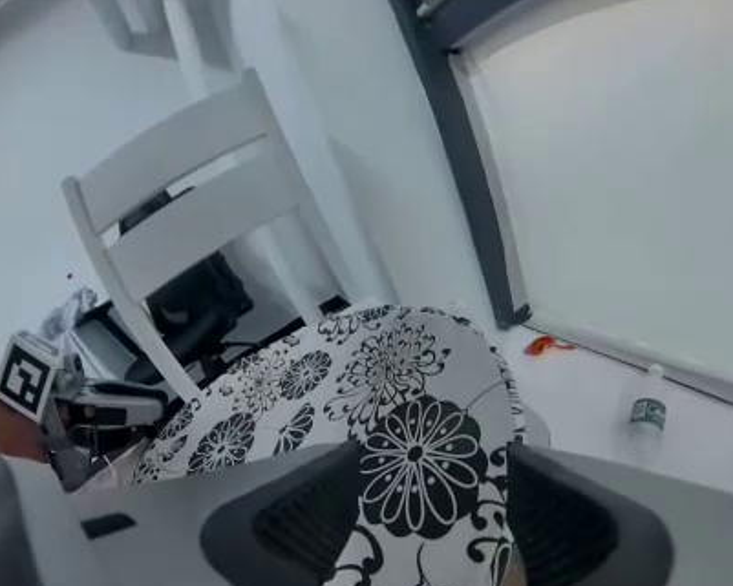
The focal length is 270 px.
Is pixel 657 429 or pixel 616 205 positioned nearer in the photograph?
pixel 657 429

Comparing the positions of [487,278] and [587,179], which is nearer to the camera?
[587,179]

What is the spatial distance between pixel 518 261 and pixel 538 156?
11.85 inches

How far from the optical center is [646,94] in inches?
8.68

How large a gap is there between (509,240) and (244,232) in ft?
1.985

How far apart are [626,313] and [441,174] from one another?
523 millimetres

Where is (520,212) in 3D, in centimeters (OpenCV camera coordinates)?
(36.3, -20.2, 58.7)

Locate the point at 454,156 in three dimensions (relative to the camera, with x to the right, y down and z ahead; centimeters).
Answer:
(18.9, -31.8, 57.6)

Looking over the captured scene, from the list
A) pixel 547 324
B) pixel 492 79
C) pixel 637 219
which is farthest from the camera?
pixel 547 324

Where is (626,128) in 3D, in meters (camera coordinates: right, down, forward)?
(0.386, -0.272, 0.277)

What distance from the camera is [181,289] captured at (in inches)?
48.79

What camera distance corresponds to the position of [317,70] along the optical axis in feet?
1.532

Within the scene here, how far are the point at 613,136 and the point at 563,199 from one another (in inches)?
6.67

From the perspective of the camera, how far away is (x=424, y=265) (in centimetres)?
63.4

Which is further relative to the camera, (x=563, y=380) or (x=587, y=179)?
(x=563, y=380)

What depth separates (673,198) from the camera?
0.252m

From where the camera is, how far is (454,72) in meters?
0.507

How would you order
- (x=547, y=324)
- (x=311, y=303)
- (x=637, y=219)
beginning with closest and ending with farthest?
(x=637, y=219)
(x=547, y=324)
(x=311, y=303)

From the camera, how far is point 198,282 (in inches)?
49.29

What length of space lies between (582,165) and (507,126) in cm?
18.9

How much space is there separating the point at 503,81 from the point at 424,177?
0.870 feet

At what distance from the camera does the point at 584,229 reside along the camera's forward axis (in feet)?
1.453

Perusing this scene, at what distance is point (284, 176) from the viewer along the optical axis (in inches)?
16.42
